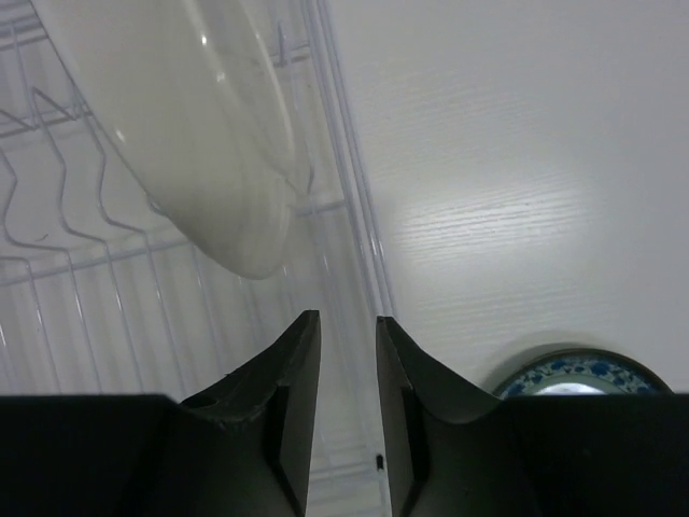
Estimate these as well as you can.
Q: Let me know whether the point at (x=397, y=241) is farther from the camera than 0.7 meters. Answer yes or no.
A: no
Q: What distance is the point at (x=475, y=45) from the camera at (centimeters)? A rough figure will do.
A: approximately 30 centimeters
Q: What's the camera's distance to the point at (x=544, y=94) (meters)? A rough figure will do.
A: approximately 0.30 meters
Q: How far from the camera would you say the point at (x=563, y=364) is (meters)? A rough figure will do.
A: approximately 0.30 meters
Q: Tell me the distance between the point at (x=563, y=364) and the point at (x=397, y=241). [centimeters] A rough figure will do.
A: approximately 15 centimeters
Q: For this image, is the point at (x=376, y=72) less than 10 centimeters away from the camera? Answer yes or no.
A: no
